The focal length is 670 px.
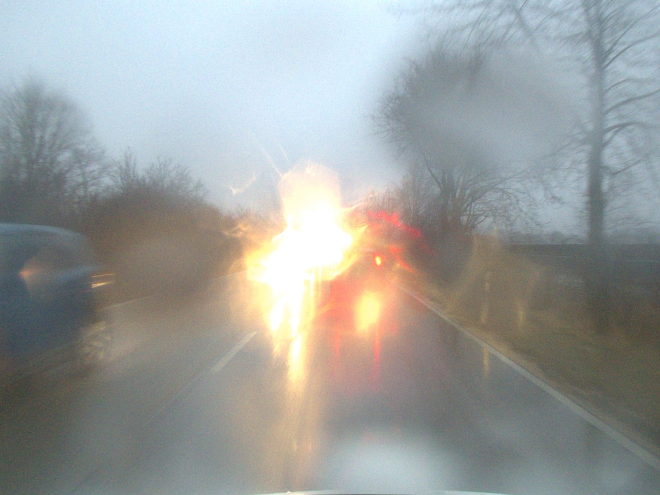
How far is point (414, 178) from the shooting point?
59563 millimetres

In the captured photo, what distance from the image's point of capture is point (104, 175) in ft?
99.1

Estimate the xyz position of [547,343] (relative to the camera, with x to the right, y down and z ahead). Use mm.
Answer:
(3447, 1460, 10440)

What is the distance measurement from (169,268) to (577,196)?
2514cm

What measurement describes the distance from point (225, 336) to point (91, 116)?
74.3 ft

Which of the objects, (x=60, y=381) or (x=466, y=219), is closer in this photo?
(x=60, y=381)

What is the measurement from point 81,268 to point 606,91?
36.3ft

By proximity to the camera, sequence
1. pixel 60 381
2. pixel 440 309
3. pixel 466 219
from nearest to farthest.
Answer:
pixel 60 381 < pixel 440 309 < pixel 466 219

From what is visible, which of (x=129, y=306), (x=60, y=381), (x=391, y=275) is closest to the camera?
(x=60, y=381)

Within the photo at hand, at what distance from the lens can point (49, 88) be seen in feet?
90.4

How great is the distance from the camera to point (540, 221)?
2695 cm

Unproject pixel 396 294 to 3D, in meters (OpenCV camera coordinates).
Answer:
(1.83, 1.25, 18.41)

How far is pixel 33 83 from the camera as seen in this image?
27.2 meters

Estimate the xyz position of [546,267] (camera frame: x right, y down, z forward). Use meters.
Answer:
(7.07, 0.61, 21.43)

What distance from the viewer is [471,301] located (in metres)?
13.6

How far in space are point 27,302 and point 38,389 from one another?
757 mm

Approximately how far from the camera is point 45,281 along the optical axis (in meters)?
6.50

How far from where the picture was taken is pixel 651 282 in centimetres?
1341

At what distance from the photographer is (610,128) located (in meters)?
13.6

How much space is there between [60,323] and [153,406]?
1.33 metres

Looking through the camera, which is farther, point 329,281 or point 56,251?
point 329,281

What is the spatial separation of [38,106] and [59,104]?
184cm

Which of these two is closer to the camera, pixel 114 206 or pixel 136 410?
pixel 136 410
